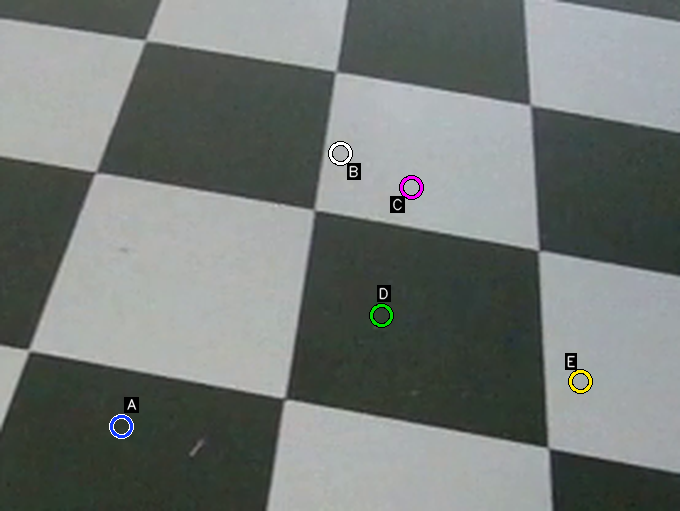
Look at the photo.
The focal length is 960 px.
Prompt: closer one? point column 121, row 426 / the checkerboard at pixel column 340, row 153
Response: point column 121, row 426

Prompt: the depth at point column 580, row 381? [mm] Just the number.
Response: 157

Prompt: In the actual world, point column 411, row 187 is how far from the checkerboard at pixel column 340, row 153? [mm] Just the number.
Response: 15

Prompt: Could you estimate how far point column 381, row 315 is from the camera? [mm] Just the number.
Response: 158

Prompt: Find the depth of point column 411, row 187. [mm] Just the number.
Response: 179

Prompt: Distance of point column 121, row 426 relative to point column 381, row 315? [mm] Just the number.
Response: 46

